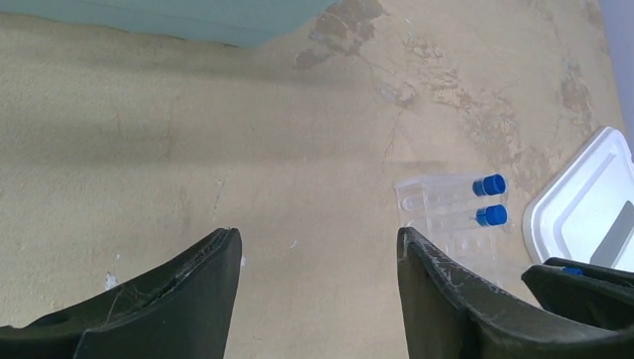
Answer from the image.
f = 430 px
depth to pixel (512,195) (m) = 0.430
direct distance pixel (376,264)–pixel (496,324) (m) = 0.255
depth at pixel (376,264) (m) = 0.320
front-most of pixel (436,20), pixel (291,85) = pixel (291,85)
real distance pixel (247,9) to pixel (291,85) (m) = 0.090
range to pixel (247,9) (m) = 0.220
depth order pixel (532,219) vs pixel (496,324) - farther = pixel (532,219)
